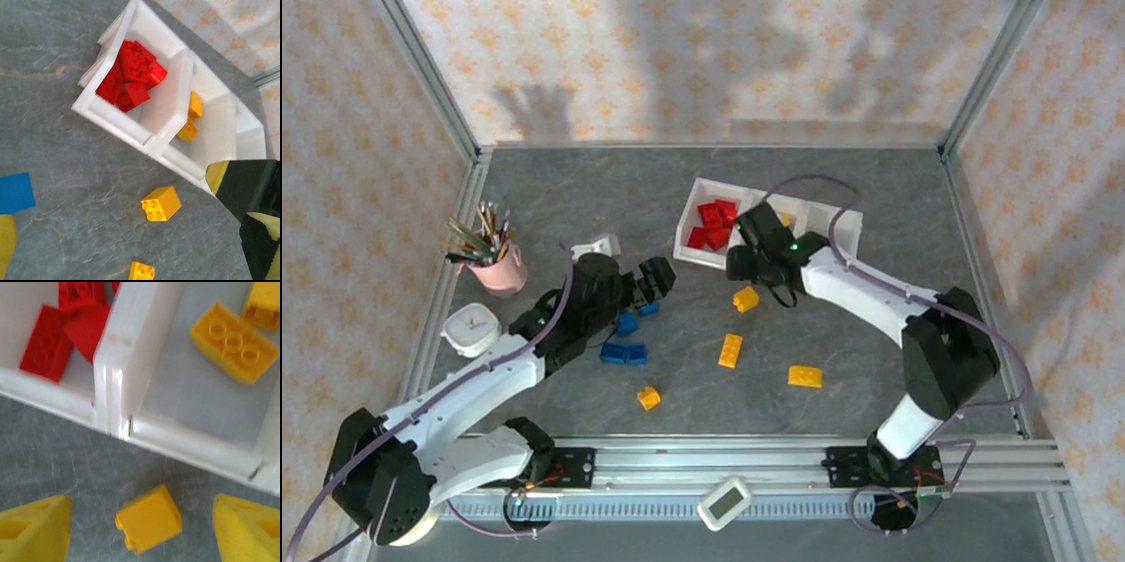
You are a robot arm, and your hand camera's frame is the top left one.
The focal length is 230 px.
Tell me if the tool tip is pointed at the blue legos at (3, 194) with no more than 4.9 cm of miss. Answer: No.
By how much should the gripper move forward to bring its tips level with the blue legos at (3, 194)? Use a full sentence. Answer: The axial distance from the jaws to the blue legos at (3, 194) is 8.0 cm.
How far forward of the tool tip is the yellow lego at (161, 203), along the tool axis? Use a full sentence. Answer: To be level with the yellow lego at (161, 203), the gripper must still advance 16.4 cm.
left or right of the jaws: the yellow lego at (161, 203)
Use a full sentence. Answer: The yellow lego at (161, 203) is positioned to the gripper's right.
